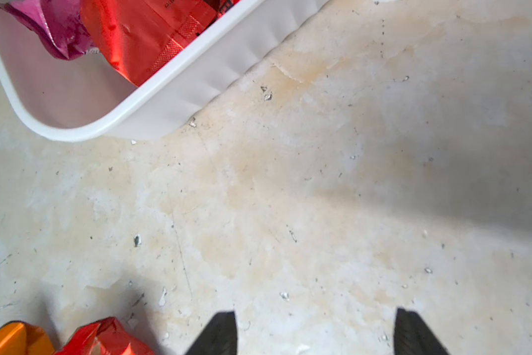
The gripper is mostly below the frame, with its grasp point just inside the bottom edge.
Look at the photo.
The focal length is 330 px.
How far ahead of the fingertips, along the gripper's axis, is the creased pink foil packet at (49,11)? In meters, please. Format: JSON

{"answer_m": 0.137}

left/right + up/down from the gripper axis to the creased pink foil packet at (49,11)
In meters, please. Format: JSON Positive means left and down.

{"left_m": 0.145, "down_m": -0.065}

